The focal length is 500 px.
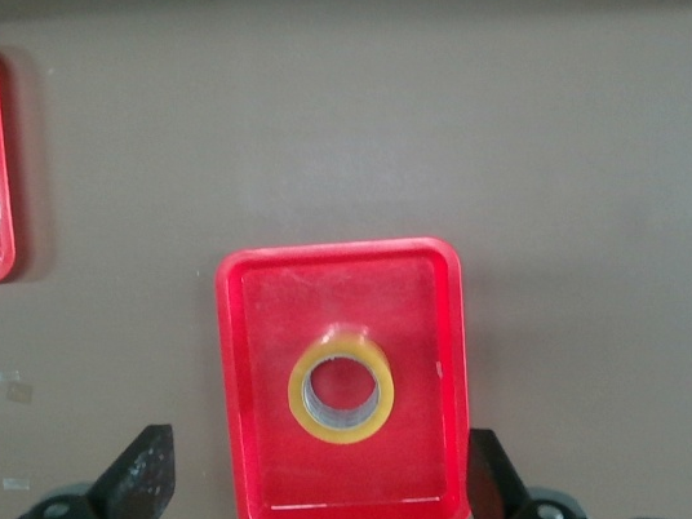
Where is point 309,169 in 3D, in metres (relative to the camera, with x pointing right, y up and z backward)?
(-0.041, 0.101, -0.562)

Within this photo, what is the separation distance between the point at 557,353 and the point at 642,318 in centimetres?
10.4

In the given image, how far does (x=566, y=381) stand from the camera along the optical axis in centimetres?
56.6

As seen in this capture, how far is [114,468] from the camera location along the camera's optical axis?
0.126m

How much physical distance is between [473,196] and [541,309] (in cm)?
15.0

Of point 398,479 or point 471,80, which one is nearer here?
point 471,80

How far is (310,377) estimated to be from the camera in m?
0.578

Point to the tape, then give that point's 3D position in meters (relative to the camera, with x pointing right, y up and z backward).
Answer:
[341,391], at (-0.005, -0.153, -0.579)

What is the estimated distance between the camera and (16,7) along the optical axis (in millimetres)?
565

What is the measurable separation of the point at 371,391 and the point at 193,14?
1.543ft

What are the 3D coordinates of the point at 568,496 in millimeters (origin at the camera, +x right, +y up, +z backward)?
(261, -278, -575)

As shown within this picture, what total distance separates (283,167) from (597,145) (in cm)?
35.1

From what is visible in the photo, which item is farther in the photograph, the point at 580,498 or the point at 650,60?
the point at 580,498

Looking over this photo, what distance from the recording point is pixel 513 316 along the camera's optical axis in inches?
22.19

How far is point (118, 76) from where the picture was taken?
565 millimetres

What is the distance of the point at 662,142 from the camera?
1.778ft

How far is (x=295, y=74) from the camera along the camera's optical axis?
0.556 m
